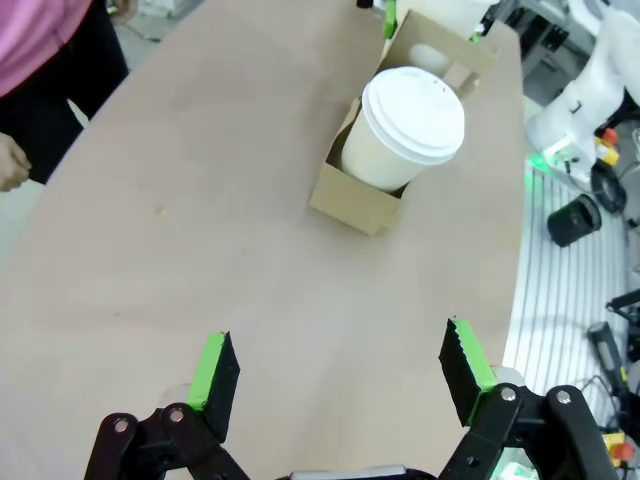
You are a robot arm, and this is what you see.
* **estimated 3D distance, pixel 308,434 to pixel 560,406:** 30.0 cm
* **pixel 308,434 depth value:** 32.9 cm
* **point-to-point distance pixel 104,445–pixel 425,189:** 44.8 cm
